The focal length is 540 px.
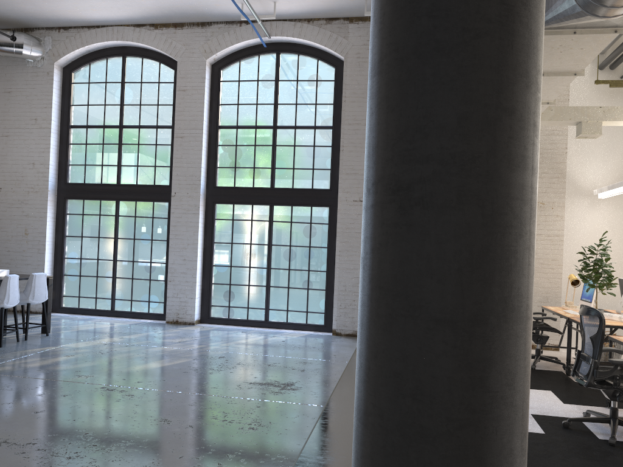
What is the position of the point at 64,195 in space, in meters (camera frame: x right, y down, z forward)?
(-4.75, -0.89, 10.38)

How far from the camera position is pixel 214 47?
960 centimetres

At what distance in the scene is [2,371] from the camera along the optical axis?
581 cm

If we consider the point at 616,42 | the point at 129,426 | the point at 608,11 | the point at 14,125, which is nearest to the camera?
the point at 608,11

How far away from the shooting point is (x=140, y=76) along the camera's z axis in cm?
1021

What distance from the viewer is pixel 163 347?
7.49 meters

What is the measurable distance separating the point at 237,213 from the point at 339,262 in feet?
6.95

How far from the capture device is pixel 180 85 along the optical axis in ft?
31.9

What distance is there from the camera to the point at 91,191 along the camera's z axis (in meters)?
10.3

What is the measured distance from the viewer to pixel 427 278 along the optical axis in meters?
1.46

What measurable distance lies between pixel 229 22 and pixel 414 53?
892 centimetres

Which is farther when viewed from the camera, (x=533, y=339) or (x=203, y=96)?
(x=203, y=96)

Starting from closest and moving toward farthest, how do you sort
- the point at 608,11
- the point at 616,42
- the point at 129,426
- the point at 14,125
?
the point at 608,11 < the point at 129,426 < the point at 616,42 < the point at 14,125

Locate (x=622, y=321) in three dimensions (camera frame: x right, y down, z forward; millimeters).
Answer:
(3709, 958, 6443)

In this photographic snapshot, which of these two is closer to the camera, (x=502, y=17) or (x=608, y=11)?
(x=502, y=17)

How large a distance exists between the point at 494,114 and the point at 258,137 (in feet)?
28.2

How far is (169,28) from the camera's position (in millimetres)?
9771

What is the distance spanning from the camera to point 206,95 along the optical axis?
9.71 metres

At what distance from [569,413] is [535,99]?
4537mm

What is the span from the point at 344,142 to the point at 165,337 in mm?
4310

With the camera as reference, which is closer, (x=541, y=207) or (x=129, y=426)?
(x=129, y=426)

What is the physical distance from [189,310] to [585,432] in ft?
22.2

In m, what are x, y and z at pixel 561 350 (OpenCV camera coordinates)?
(3.94, 1.72, 8.51)
